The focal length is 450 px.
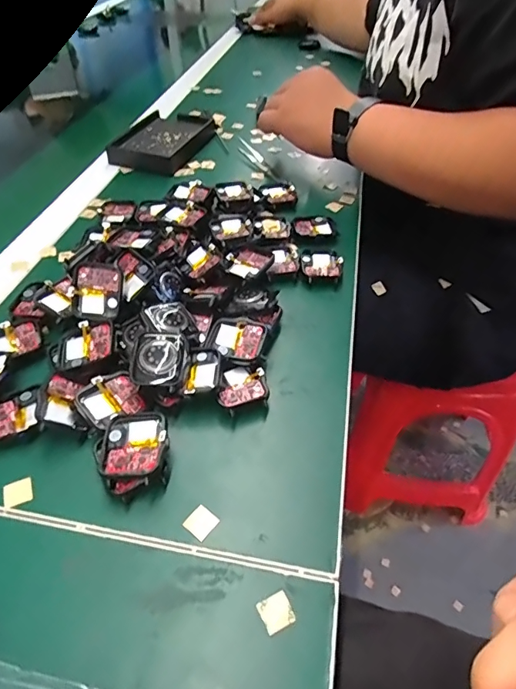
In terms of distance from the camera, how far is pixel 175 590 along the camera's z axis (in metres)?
0.233

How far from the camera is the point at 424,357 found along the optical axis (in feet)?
2.002

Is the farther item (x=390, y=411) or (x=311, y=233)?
(x=390, y=411)

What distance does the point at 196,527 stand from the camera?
25.5 cm

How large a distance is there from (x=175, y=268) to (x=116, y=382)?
0.118m

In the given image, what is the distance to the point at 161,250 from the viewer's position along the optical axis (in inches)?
15.42

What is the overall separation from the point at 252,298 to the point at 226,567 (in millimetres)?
200

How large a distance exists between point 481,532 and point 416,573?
0.614 feet

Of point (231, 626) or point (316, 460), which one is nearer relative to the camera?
point (231, 626)

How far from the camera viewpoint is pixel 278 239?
0.446 meters

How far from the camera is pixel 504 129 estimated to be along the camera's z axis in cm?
35.7

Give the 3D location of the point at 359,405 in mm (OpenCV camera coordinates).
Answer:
(195, 118, 869)

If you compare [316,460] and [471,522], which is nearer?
[316,460]

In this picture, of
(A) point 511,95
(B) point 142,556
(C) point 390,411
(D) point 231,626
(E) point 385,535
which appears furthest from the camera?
(E) point 385,535

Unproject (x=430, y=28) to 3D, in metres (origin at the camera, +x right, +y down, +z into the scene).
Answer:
(0.163, -0.297, 0.425)

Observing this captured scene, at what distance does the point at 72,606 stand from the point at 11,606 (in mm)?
30

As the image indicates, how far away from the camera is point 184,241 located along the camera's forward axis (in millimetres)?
403

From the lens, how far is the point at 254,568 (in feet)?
0.791

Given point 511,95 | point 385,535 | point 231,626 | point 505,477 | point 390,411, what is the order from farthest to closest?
point 505,477 → point 385,535 → point 390,411 → point 511,95 → point 231,626

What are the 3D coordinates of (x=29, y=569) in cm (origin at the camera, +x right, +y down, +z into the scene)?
(-12.1, 11.9, 24.0)

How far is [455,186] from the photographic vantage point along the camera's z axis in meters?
0.429

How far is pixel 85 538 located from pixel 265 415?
13.1cm

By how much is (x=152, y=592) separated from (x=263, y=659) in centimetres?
6.4
